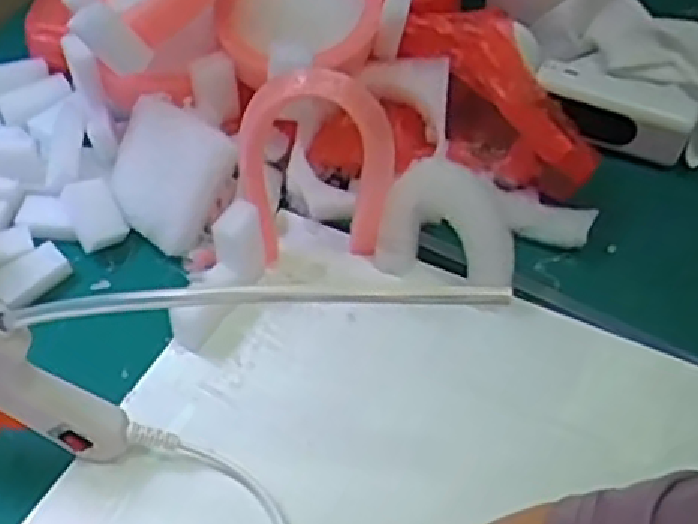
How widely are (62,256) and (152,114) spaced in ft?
0.34

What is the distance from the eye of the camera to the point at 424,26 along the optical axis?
0.57m

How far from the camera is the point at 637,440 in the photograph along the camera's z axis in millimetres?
442

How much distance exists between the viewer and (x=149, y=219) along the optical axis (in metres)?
0.52

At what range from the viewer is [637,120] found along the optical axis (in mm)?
565

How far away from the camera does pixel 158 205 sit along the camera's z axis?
517 millimetres

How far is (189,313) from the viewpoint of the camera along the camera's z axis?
1.564ft

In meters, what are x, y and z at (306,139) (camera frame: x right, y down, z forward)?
(-0.028, -0.073, 0.536)

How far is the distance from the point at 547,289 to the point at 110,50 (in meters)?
0.28

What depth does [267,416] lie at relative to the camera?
43.5 centimetres

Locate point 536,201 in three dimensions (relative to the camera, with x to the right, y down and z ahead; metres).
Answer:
(0.110, -0.034, 0.548)

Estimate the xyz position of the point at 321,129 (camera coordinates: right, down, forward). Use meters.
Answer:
(-0.019, -0.077, 0.526)

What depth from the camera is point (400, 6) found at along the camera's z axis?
53.8 centimetres

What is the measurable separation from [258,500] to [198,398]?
69 millimetres

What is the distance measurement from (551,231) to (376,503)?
0.672ft

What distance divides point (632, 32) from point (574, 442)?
0.28 meters

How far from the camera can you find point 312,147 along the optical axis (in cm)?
53.9
